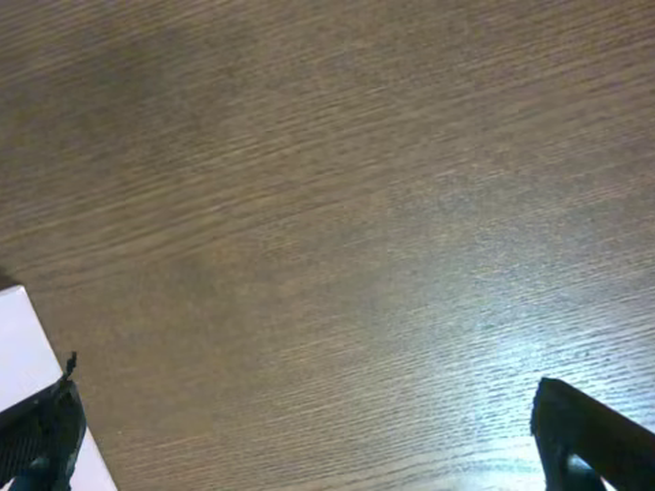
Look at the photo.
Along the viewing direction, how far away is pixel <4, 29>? approximately 0.20 m
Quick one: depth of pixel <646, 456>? approximately 0.07 m
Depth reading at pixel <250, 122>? approximately 0.21 m
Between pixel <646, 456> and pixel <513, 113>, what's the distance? approximately 0.18 m
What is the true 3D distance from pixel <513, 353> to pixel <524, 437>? approximately 0.05 m
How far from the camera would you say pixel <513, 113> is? approximately 0.22 m
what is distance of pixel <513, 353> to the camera approximately 0.24 m
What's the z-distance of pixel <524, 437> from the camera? approximately 0.24 m
